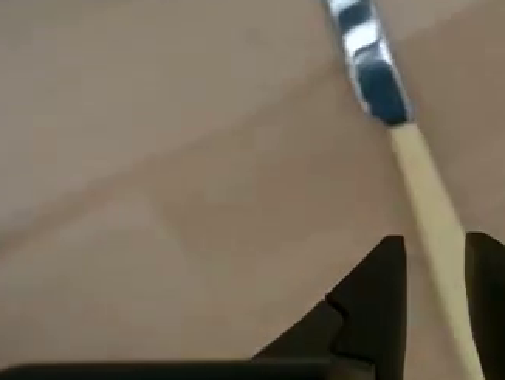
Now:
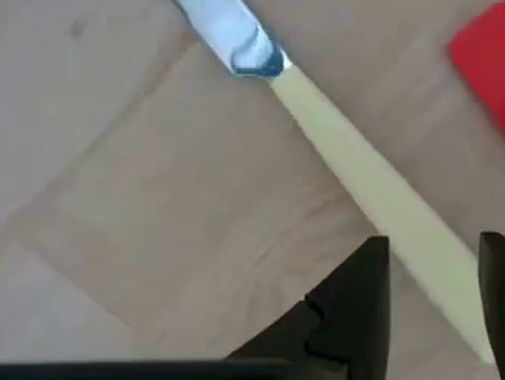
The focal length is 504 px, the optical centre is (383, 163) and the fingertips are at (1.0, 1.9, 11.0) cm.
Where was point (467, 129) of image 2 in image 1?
out of view
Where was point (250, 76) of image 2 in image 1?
[375, 117]
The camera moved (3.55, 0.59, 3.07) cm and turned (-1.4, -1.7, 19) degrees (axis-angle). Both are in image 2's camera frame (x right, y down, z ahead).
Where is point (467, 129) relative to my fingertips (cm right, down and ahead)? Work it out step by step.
In image 1: out of view, so can't triangulate
Depth by eye: about 15.7 cm
Right of the camera = (x - centre x) * depth / focal length = (467 - 383) * 15.7 / 504 = 2.6 cm
Down from the camera = (y - centre y) * depth / focal length = (129 - 163) * 15.7 / 504 = -1.1 cm
From the fingertips = (right, down, depth) - fingertips = (2.6, -1.1, 15.7) - (1.0, 1.9, 11.0) = (1.6, -3.0, 4.7) cm
Would the fingertips close on that exact spot? no
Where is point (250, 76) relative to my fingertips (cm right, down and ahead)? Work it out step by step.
In image 1: (375, 117)
Lens distortion: small
Without the rotation = (375, 117) rotated by (1.4, 1.7, -19) degrees = (373, 107)
Shift in x = 373 - 250 = 123 px
Pixels from centre = 373 - 383 = -10 px
Depth = (focal length * move right - pixels from centre * move ahead) / shift = (504 * 3.55 - (-10) * 3.07) / 123 = (1789.2 - (-30.7)) / 123 = 1819.9 / 123 = 14.8 cm
Right of the camera = (x - centre x) * depth / focal length = (250 - 383) * 14.8 / 504 = -3.9 cm
Down from the camera = (y - centre y) * depth / focal length = (76 - 163) * 14.8 / 504 = -2.6 cm
From the fingertips = (right, down, depth) - fingertips = (-3.9, -2.6, 14.8) - (1.0, 1.9, 11.0) = (-4.9, -4.5, 3.8) cm
Would the fingertips close on that exact spot? no
